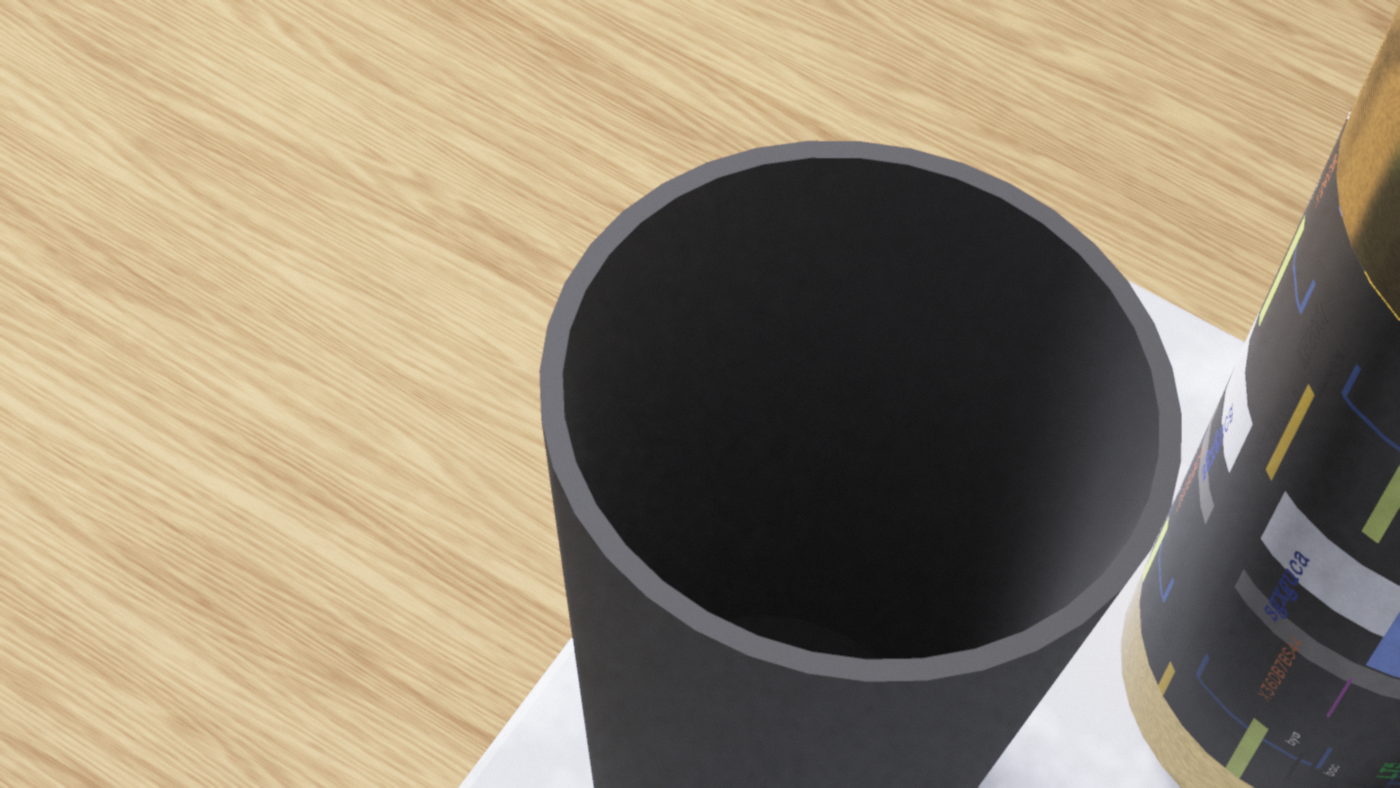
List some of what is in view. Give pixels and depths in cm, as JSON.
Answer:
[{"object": "cup", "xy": [843, 468], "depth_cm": 41.4}]

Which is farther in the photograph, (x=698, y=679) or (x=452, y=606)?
(x=452, y=606)

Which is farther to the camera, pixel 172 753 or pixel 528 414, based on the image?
pixel 528 414

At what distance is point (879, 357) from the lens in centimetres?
39.4

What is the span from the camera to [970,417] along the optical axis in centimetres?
39.3

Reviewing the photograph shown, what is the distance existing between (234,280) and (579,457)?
105.9 cm

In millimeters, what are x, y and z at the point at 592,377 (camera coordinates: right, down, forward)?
(-15, -2, 362)

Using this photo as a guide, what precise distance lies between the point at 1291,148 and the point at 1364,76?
0.076 meters

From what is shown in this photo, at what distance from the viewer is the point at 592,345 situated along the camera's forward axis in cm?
35.8

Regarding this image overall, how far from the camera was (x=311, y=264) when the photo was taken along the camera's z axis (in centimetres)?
140.5

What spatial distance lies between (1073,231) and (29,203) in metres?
1.131

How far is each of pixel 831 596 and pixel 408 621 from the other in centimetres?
87.2

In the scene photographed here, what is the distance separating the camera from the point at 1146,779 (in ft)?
1.443

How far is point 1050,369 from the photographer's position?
1.224 feet

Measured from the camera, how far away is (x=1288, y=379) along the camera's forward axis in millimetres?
364

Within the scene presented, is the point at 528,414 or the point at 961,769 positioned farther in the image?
the point at 528,414

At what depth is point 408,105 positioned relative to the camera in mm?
1470

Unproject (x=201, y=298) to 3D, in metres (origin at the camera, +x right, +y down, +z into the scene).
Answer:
(-0.261, -0.050, 1.387)
